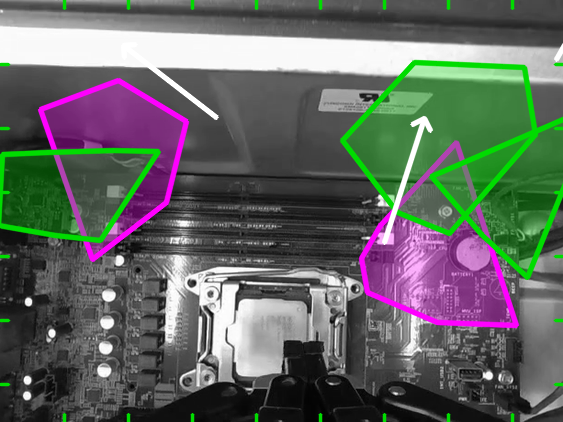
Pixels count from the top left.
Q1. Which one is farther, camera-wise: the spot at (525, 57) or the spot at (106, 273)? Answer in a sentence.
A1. When the spot at (525, 57) and the spot at (106, 273) are compared by camera distance, the farther is the spot at (106, 273).

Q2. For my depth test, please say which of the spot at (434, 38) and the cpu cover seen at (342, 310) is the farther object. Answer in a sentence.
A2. Of the two, the spot at (434, 38) and the cpu cover seen at (342, 310), the farther is the cpu cover seen at (342, 310).

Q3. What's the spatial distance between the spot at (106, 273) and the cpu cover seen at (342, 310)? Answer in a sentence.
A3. A straight line from the spot at (106, 273) to the cpu cover seen at (342, 310) would be 136 mm long.

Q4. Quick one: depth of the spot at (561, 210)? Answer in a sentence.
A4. The distance from the camera to the spot at (561, 210) is 230 mm.

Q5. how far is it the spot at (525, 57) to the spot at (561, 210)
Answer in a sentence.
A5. In the real scene, the spot at (525, 57) and the spot at (561, 210) are separated by 213 mm, point to point.

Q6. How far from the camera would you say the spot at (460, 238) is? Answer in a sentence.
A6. In camera coordinates, the spot at (460, 238) has a depth of 209 mm.

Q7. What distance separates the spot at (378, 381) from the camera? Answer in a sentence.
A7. The spot at (378, 381) sits 205 mm from the camera.

